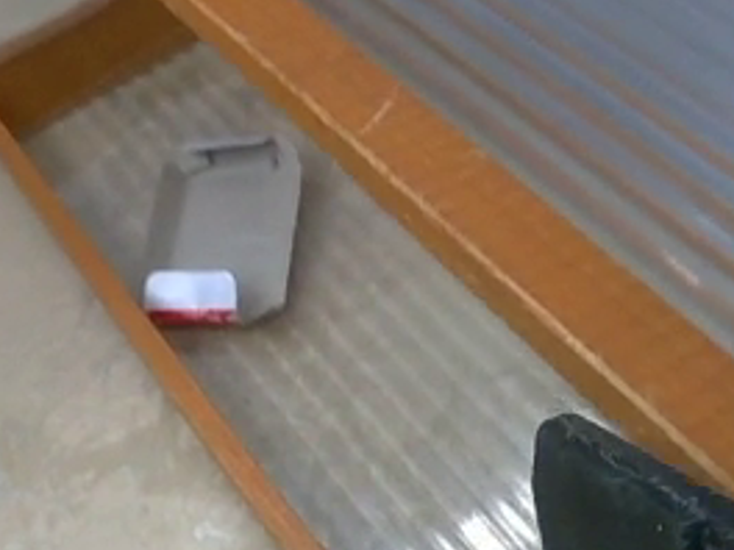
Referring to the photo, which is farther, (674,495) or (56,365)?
(56,365)

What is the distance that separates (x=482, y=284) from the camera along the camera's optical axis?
0.636 feet

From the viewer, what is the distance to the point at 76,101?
1.534 feet

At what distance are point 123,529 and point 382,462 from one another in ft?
0.28

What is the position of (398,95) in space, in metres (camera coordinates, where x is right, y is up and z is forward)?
(0.006, 0.036, 0.223)

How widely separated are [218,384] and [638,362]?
217 mm

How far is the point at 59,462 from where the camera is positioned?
13.99 inches

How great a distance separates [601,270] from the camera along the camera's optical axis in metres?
0.19

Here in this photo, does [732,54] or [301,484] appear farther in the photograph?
[301,484]

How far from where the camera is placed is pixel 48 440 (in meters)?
0.36

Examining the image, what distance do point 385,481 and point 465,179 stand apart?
0.526 ft

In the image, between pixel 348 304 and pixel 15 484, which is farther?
pixel 348 304

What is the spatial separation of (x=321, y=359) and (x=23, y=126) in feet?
0.60

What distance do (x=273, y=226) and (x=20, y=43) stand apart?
14.3 cm

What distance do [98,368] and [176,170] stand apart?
0.09 metres

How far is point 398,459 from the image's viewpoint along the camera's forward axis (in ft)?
1.14

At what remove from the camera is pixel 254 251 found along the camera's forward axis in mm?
388

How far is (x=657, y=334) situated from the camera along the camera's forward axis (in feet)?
0.59

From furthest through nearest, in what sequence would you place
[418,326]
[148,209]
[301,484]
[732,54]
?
1. [148,209]
2. [418,326]
3. [301,484]
4. [732,54]

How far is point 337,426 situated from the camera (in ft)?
1.17

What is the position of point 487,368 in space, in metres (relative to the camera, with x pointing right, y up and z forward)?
(0.038, -0.031, 0.364)

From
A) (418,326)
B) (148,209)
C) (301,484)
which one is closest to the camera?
(301,484)

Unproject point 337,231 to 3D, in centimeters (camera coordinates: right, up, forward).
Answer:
(-1.2, 1.5, 40.4)
